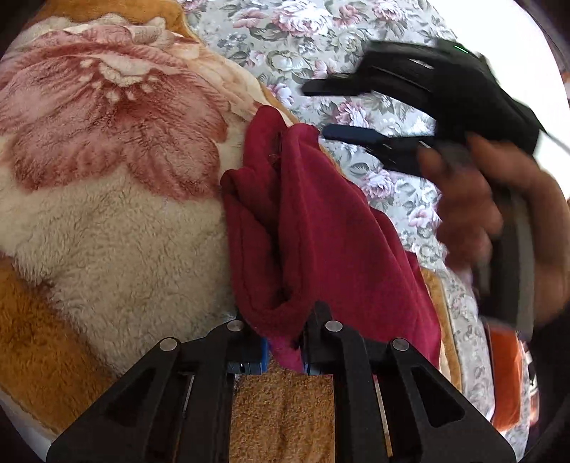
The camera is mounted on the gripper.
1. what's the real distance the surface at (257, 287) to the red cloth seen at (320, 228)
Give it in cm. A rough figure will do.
around 8 cm
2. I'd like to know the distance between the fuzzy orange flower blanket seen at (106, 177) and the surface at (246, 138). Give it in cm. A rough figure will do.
around 13 cm
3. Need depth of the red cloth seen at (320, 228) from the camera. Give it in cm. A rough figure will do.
around 16 cm
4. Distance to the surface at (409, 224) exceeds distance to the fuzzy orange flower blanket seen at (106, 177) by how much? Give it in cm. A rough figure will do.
around 43 cm
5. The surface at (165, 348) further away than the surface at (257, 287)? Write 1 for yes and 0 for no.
0
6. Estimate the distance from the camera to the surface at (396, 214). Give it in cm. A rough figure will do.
around 49 cm
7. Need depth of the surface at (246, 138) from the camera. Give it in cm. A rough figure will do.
around 18 cm
